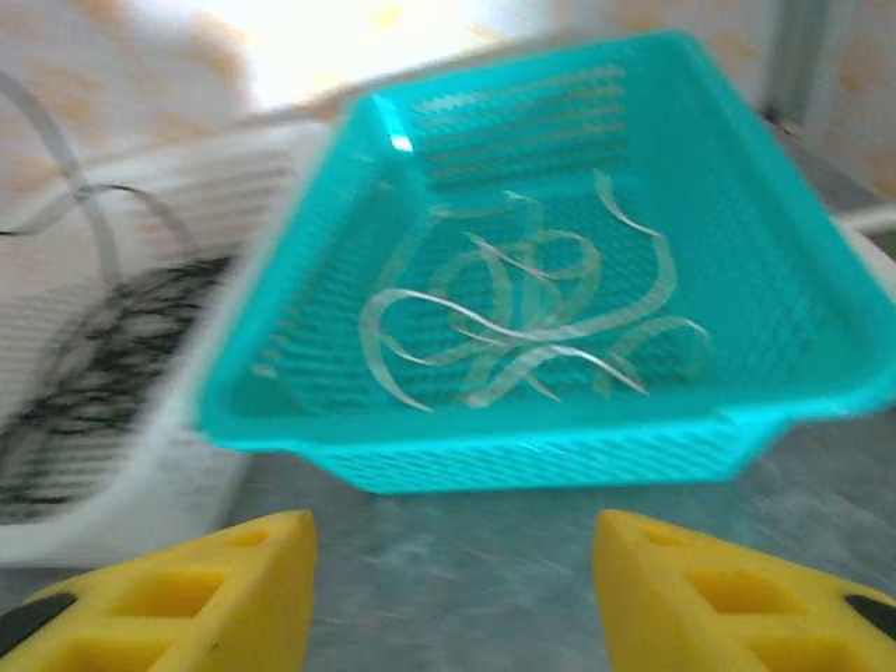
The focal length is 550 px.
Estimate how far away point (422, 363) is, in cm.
35.3
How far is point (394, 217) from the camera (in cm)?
43.7
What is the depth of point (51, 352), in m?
0.43
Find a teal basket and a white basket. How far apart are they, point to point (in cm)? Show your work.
Teal basket: at (496, 153), depth ~ 46.0 cm
White basket: at (247, 181), depth ~ 45.6 cm
Difference in the image plane ~ 21.0 cm
Depth difference = 46.0 - 45.6 = 0.4 cm
Straight-line distance = sqrt(difference in the image plane**2 + depth difference**2) = sqrt(21.0**2 + 0.4**2) = 21.0 cm
